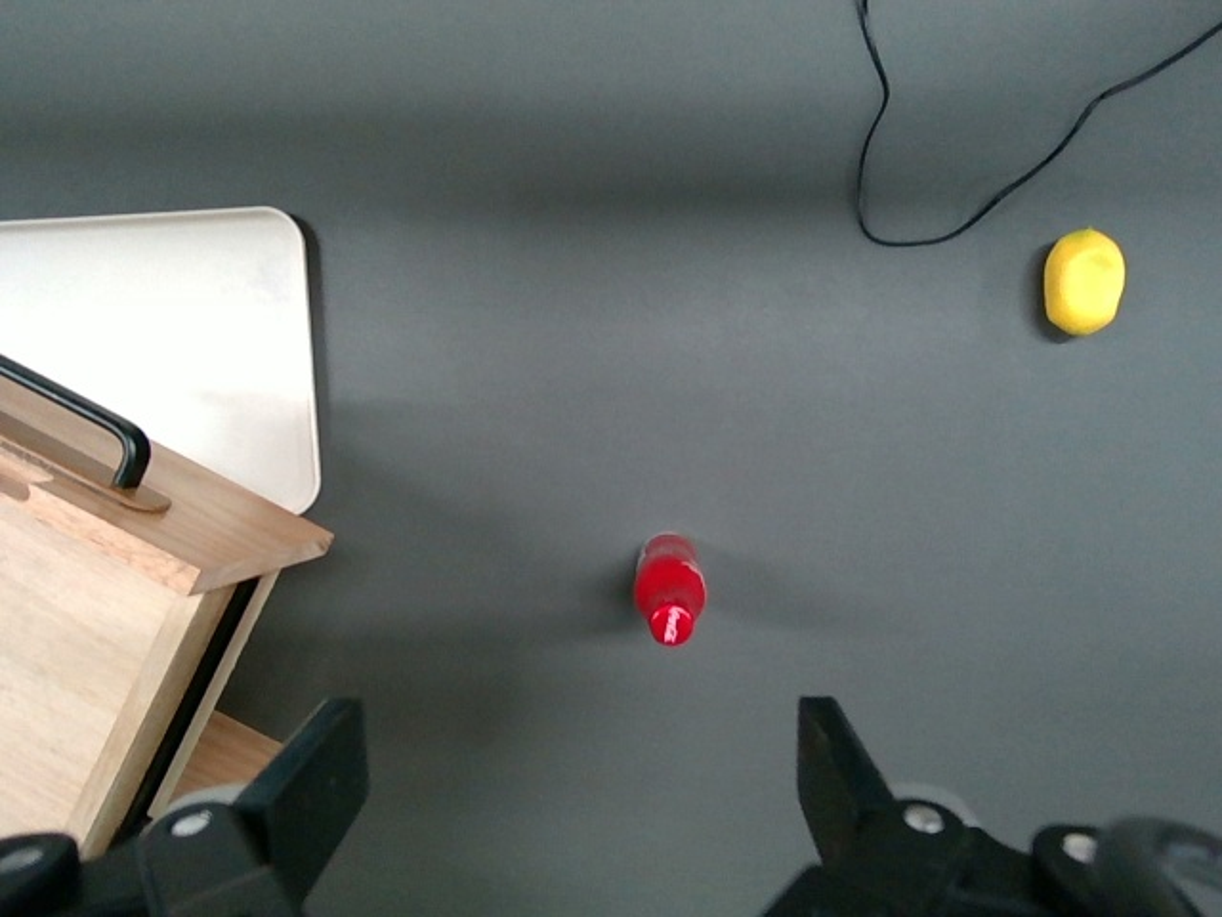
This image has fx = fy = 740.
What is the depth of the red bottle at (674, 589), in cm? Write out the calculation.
Real span ≈ 5.0 cm
Edges: (634, 589), (705, 589)
Span in the image = 705 − 634 = 71 px
Depth = focal length × real span ÷ span in the image = 740 × 5.0 ÷ 71 = 52.1 cm
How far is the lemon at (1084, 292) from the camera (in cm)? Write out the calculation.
Real span ≈ 8.2 cm
Edges: (1084, 230), (1084, 333)
Span in the image = 333 − 230 = 103 px
Depth = focal length × real span ÷ span in the image = 740 × 8.2 ÷ 103 = 58.9 cm
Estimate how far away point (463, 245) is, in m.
0.626
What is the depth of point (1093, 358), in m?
0.613
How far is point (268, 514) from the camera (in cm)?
46.3
